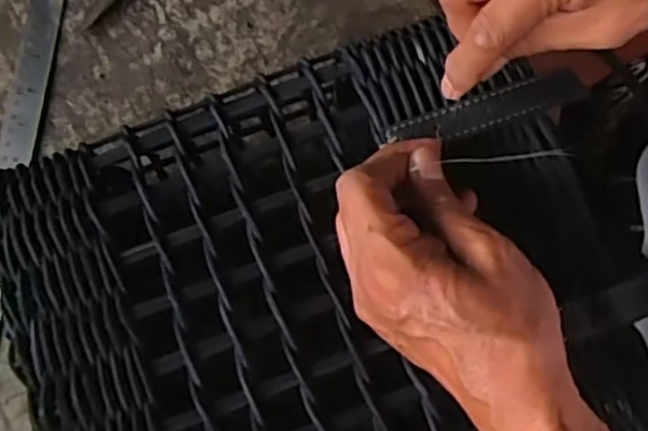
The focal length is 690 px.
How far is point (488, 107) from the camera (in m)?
0.339
